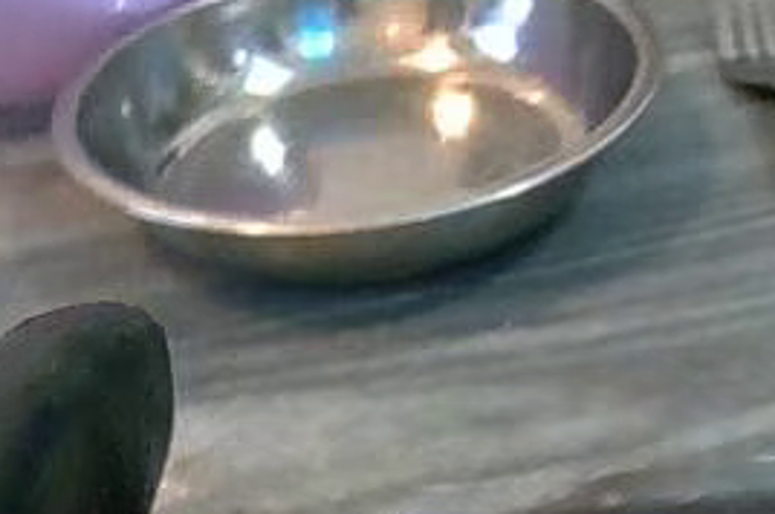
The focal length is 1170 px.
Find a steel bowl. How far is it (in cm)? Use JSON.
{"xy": [354, 108], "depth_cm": 29.6}
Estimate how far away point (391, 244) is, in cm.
21.9
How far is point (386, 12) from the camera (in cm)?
30.6
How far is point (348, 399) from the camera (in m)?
0.215
